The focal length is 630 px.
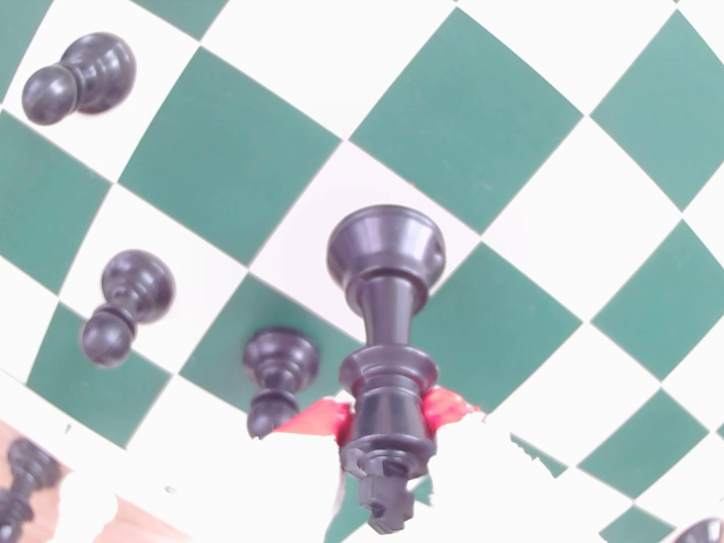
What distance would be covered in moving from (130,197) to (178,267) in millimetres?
20

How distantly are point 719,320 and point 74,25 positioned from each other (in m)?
0.18

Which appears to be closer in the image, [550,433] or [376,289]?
[376,289]

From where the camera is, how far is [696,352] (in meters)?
0.15

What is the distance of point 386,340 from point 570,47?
7.0cm

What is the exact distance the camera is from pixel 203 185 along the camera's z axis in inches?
5.00

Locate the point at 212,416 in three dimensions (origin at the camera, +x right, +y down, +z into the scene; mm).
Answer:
(-40, 39, 158)

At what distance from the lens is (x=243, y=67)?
0.12m

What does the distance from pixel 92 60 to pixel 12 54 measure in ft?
0.09

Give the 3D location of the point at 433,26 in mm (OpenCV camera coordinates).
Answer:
(14, -48, 112)

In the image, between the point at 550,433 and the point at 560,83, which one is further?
the point at 550,433

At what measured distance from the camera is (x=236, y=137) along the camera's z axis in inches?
4.81

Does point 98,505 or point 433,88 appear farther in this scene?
point 98,505

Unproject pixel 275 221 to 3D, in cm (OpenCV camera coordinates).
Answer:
(-1.8, -1.1, 13.1)

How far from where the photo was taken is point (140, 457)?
0.17m

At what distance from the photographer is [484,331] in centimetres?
14.5

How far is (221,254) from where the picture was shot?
135 mm

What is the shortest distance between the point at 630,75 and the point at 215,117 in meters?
0.09

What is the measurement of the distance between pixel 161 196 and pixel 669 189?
0.12 meters

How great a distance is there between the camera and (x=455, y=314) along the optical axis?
0.468 ft

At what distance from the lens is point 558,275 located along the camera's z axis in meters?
0.14
